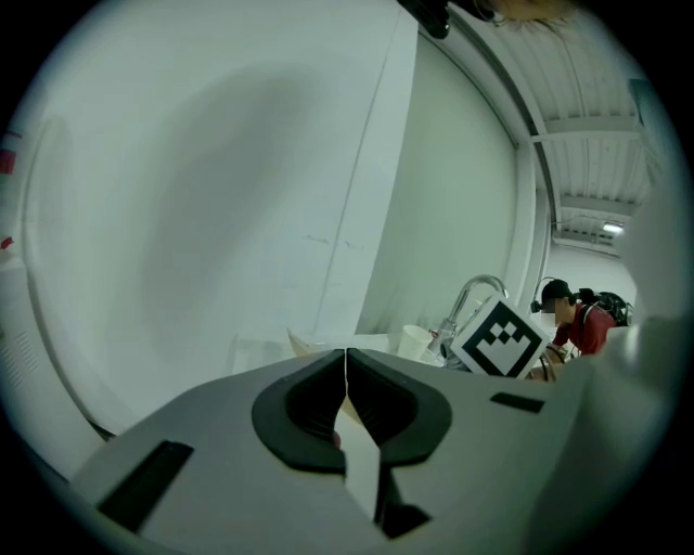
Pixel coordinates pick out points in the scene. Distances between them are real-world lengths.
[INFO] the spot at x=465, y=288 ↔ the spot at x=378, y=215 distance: 11.9 inches
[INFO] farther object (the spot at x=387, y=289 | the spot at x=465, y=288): The spot at x=387, y=289
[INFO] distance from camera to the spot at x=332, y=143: 9.9 inches
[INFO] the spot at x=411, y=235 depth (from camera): 21.7 inches
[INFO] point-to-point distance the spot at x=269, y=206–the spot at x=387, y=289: 17.4 inches
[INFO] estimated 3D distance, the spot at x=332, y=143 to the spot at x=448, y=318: 19.8 inches
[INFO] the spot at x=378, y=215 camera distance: 12.4 inches
